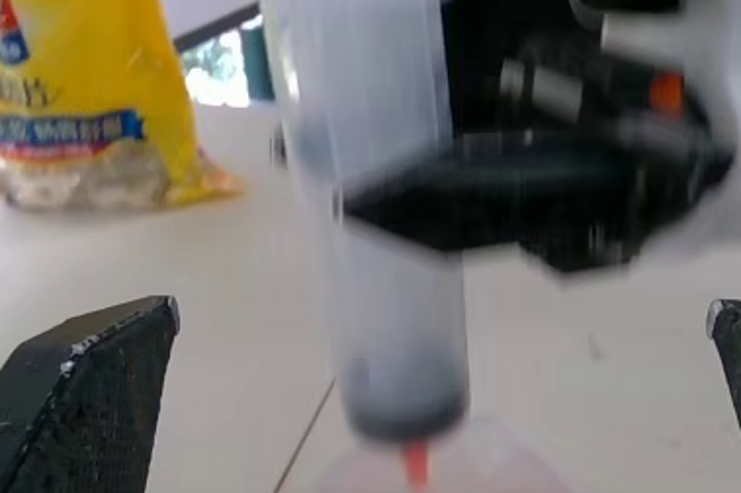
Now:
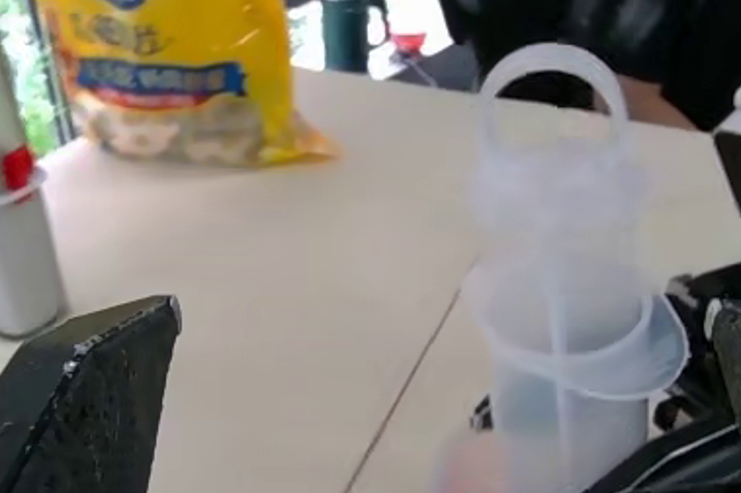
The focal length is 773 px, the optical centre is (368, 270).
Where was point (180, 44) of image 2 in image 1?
[72, 94]
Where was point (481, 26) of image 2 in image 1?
hidden
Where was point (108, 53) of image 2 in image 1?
[0, 109]
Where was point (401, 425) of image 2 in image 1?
[311, 456]
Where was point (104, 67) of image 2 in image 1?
out of view
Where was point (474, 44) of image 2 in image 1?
hidden
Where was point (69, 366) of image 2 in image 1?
on the gripper
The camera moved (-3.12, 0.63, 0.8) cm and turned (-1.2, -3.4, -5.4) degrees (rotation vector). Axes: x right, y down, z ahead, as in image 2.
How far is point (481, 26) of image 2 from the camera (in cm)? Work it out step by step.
Same point in image 1: hidden, so can't triangulate
Depth ~ 115.7 cm
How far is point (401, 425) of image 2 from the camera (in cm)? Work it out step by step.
Same point in image 1: (311, 456)
Lens distortion: small
Corrected for the turn = (311, 456) rotated by (1.2, 3.4, 5.4) degrees = (341, 434)
Shift in x = 341 - 401 = -60 px
Pixels from centre = 341 - 368 = -27 px
Depth = (focal length * move right - pixels from centre * move ahead) / shift = (773 * (-3.12) - (-27) * 0.8) / (-60) = (-2411.76 - (-21.6)) / (-60) = -2390.16 / (-60) = 39.8 cm
